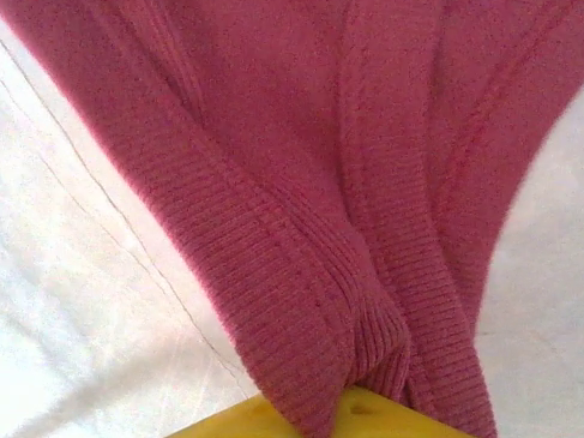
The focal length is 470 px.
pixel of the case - No case in view
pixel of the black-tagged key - Not in frame
the spot at pixel (61,359) distance to camera - 14 cm
